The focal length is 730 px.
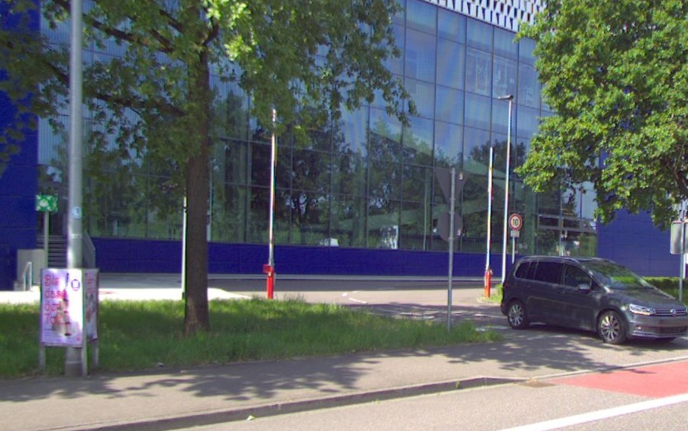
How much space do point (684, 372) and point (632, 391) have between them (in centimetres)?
219

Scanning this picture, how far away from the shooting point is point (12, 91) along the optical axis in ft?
50.1

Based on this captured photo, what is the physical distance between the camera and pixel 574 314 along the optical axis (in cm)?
1500

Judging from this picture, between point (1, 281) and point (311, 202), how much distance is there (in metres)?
35.2

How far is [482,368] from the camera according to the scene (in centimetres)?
1034

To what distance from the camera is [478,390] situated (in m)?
8.96

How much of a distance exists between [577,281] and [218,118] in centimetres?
824

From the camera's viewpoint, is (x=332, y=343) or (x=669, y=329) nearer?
(x=332, y=343)

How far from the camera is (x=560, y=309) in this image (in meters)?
15.4

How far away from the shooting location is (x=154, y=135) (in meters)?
15.4

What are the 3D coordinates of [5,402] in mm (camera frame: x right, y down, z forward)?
(-3333, 1786, 7325)

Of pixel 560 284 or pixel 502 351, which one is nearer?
pixel 502 351

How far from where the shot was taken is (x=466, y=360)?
36.1 feet

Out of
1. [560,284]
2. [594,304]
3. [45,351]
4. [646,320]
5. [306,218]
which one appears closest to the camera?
[45,351]

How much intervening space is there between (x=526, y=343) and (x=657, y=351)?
7.96 feet

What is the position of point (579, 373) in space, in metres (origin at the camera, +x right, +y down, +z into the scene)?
(3.53, 2.26, 10.60)

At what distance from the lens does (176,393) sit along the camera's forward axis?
8.01m

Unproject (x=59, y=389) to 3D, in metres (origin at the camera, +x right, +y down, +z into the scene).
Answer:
(-3.05, 1.81, 7.94)

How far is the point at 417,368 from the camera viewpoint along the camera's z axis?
32.8 feet

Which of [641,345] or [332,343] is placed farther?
[641,345]

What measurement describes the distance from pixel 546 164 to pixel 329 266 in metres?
17.0

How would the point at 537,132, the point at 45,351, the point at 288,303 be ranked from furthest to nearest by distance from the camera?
the point at 537,132, the point at 288,303, the point at 45,351

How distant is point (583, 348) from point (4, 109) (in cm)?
2086
